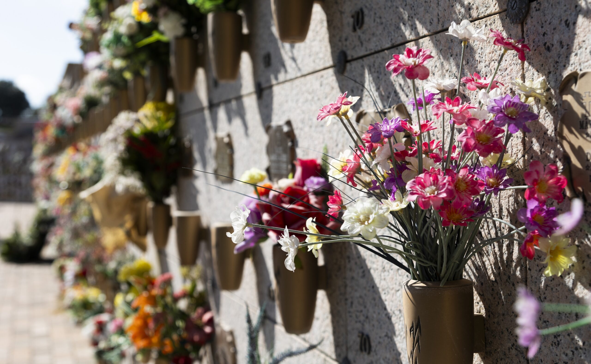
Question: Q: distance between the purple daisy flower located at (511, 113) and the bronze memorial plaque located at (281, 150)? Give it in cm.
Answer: 81.3 cm.

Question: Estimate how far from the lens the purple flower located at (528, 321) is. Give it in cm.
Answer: 67.0 cm.

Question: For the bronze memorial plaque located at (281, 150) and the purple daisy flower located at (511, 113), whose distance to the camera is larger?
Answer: The bronze memorial plaque.

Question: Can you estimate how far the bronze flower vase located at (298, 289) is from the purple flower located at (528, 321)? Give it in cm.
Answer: 74.5 cm.

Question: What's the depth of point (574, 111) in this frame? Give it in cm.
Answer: 89.3 cm.

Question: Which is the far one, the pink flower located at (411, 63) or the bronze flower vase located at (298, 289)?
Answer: The bronze flower vase.

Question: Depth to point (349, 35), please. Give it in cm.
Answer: 134.6 cm.

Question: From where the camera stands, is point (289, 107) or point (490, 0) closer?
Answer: Point (490, 0).

